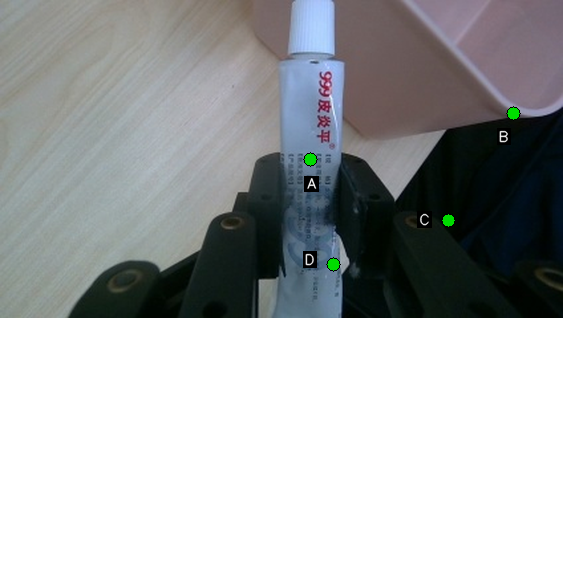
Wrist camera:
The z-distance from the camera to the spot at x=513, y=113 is 4 in.
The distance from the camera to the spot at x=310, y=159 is 4 in.
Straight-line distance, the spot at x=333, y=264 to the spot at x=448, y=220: 12 in.
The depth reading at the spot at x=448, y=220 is 13 in.
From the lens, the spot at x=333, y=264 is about 4 in away.
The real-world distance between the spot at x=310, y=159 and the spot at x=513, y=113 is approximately 3 in.
